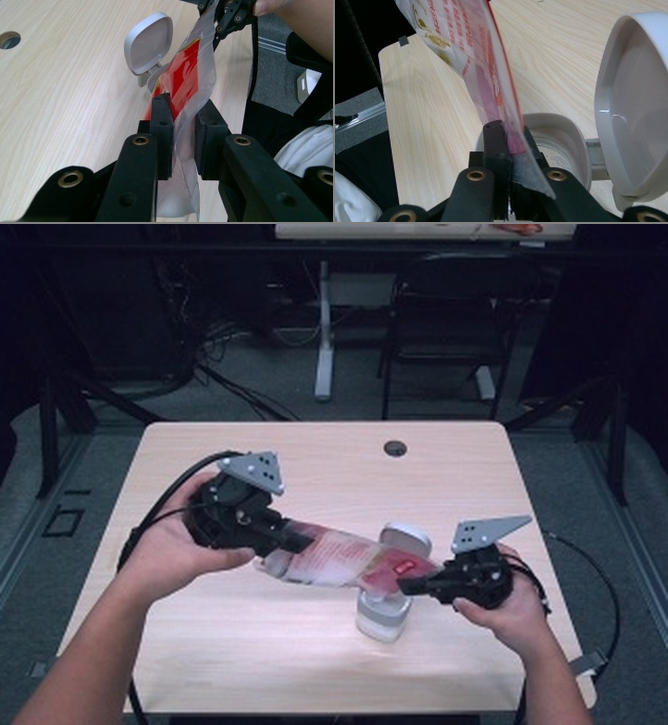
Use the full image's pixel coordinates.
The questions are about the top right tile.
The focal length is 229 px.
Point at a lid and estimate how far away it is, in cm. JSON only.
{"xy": [647, 104], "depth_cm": 10.0}
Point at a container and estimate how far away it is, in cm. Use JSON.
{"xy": [559, 143], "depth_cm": 17.4}
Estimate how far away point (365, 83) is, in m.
1.285
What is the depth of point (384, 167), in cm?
40.8
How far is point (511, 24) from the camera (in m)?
0.461
